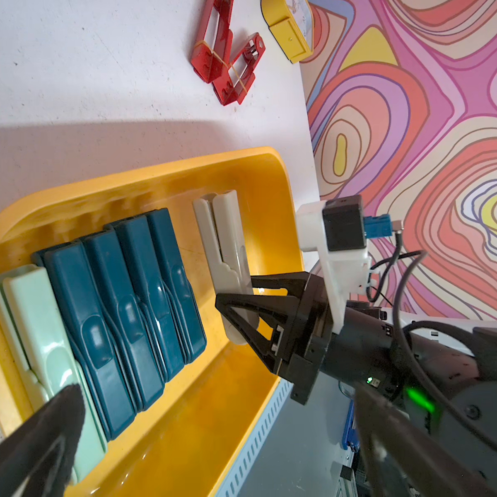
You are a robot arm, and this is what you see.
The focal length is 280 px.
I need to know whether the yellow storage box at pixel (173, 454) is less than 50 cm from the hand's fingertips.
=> Yes.
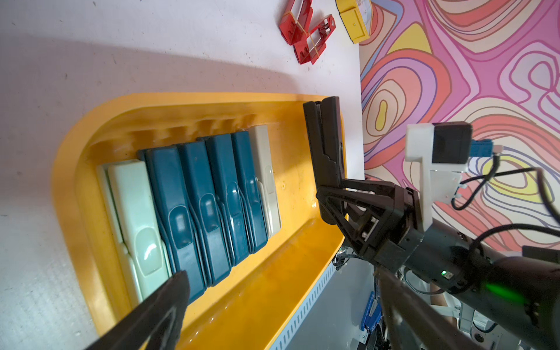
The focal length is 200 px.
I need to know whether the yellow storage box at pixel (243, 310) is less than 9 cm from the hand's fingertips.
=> No.
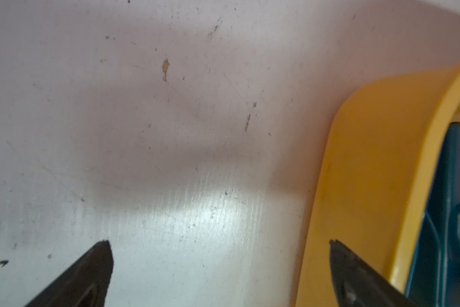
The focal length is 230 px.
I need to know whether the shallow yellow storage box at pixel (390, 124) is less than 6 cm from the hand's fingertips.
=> No.
